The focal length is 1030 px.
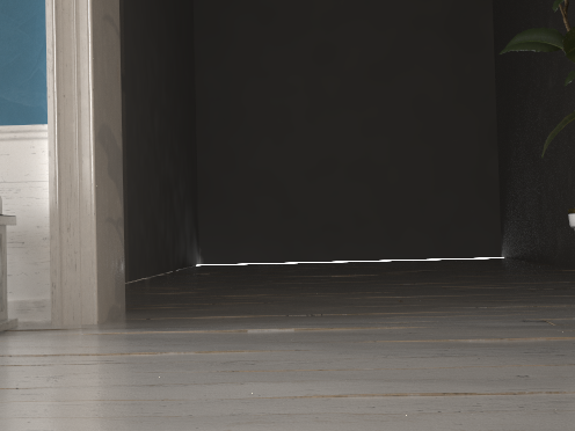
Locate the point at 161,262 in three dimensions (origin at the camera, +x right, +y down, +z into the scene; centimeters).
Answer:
(-86, 32, 696)

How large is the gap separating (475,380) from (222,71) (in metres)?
7.58

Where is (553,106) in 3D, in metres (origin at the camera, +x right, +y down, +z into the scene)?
(1.74, -0.72, 6.75)

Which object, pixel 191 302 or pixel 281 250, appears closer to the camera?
pixel 191 302

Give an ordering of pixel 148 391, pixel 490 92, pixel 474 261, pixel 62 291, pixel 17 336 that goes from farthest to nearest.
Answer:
pixel 490 92 > pixel 474 261 > pixel 62 291 > pixel 17 336 > pixel 148 391

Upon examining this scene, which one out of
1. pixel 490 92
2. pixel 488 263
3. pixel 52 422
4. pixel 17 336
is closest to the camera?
pixel 52 422

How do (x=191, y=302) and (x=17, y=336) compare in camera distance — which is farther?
(x=191, y=302)

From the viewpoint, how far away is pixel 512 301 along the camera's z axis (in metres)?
3.54

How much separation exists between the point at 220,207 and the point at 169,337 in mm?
6488

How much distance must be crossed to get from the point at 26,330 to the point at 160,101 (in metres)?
4.37

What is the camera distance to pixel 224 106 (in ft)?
29.8

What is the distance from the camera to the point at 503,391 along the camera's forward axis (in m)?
1.58

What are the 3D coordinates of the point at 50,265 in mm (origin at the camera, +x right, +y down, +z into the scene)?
(-693, 147, 2987)

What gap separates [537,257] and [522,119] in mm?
1097

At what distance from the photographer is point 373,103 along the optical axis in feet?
29.6

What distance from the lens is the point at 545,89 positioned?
6.98 meters

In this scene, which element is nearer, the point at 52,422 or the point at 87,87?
the point at 52,422

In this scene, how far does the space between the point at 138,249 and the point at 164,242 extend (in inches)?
38.6

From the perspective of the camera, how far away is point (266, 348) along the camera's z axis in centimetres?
227

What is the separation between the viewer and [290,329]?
2.69m

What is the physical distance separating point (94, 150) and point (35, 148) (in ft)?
0.61

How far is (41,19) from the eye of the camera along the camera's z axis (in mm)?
3057

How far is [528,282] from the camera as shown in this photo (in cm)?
476
